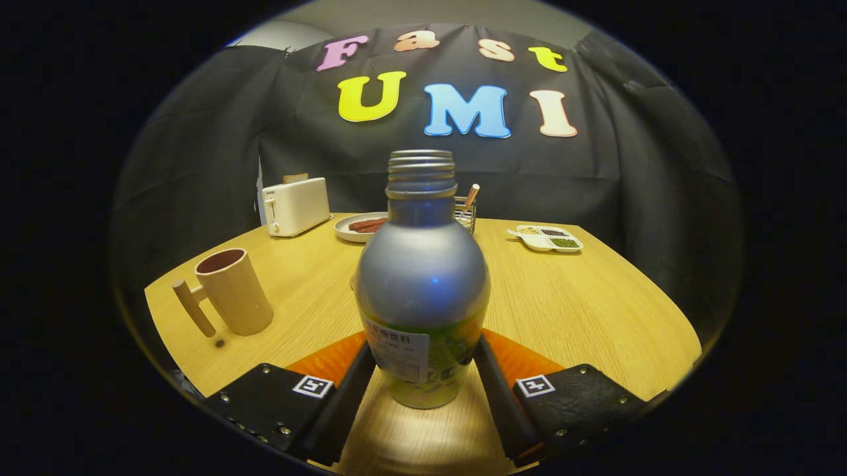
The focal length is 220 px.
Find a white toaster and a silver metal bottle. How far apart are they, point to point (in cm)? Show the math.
White toaster: pixel (295, 200), depth ~ 51.3 cm
Silver metal bottle: pixel (421, 286), depth ~ 8.0 cm
Gap across the image ~ 40.8 cm
Depth gap = 51.3 - 8.0 = 43.3 cm
Distance = sqrt(gap across the image**2 + depth gap**2) = sqrt(40.8**2 + 43.3**2) = 59.5 cm
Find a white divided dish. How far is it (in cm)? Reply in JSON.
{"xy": [536, 240], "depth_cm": 42.3}
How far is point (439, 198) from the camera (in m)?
0.084
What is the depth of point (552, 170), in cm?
62.1
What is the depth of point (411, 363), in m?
0.093
